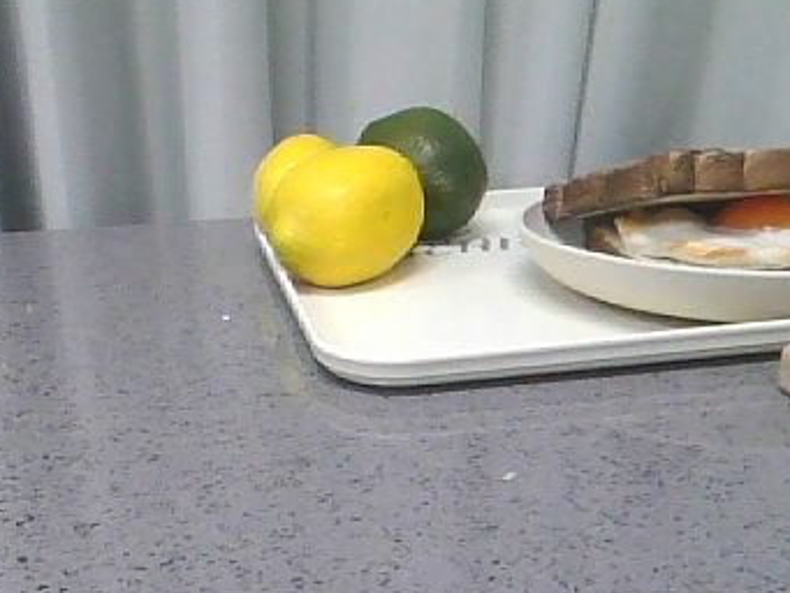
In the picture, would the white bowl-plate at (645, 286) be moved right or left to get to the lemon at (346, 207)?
left
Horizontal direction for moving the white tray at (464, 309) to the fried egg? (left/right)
right
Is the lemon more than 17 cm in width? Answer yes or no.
no
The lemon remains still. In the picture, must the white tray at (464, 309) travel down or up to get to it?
up
